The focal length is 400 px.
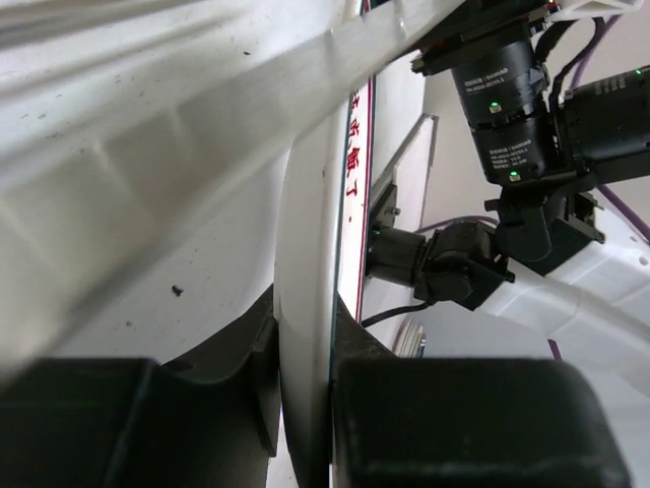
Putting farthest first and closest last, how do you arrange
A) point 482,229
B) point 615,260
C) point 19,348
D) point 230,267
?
point 482,229 → point 615,260 → point 230,267 → point 19,348

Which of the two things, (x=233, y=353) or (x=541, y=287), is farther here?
(x=541, y=287)

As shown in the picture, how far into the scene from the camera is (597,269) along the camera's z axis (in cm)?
33.7

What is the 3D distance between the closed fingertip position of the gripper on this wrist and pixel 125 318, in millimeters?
79

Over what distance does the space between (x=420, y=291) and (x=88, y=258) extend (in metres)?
0.341

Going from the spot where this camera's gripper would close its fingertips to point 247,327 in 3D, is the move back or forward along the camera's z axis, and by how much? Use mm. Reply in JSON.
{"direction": "back", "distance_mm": 52}

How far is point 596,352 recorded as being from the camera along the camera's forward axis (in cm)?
38.8

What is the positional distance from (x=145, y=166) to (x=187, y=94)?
3.8 cm

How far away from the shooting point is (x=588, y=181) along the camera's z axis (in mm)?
294

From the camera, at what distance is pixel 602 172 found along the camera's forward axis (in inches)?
11.35

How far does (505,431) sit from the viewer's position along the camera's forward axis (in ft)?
0.098

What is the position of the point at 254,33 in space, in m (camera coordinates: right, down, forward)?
(-0.033, -0.112, 0.206)

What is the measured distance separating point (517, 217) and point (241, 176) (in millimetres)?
232

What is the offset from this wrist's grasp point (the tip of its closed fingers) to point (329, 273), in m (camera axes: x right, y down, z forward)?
(0.008, -0.011, -0.063)

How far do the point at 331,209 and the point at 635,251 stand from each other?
35.6cm

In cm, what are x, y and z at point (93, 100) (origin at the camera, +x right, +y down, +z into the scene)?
(-7.7, -5.1, 13.6)

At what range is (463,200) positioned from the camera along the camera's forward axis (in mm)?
730

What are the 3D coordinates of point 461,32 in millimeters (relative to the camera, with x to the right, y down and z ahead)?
(93, -139, 254)

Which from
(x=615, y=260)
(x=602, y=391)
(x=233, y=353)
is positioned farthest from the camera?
(x=602, y=391)

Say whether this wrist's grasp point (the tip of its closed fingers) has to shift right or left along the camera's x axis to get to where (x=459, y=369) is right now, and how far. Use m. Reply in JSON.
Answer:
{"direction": "right", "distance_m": 0.017}

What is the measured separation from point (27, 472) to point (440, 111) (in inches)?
27.80

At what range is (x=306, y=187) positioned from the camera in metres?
0.088

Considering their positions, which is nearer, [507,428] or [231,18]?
[507,428]

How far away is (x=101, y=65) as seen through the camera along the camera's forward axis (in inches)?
5.33

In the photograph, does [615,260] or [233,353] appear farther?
[615,260]

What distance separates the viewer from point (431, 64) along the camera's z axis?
279 mm
